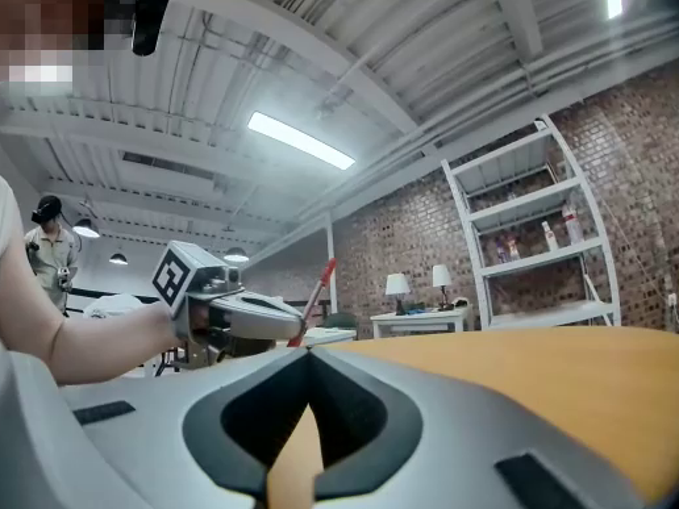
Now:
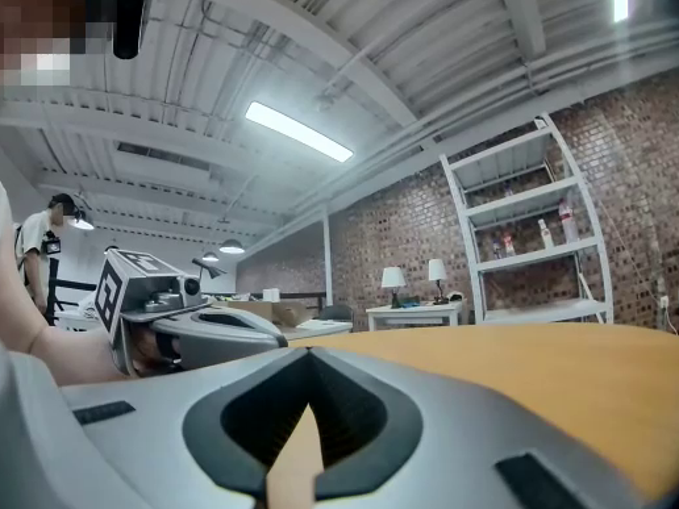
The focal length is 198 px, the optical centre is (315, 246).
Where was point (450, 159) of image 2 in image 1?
[452, 164]
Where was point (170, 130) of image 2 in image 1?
[174, 140]
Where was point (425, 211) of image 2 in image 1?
[428, 216]
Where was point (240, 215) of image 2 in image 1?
[244, 223]
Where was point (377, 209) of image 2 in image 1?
[380, 216]
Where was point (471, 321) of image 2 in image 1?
[477, 327]
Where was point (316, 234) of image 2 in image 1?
[320, 242]
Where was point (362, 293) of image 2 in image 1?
[367, 301]
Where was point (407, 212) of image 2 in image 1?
[410, 218]
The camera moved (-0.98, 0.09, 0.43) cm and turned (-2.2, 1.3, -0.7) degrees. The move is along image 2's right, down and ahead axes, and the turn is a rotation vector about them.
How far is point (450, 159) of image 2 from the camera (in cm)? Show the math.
Match in image 1: (452, 164)
Lens distortion: too large to triangulate
Depth by eye ≈ 199.4 cm
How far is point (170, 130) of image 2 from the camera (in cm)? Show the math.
Match in image 1: (174, 140)
Lens distortion: too large to triangulate
Depth by eye ≈ 188.1 cm
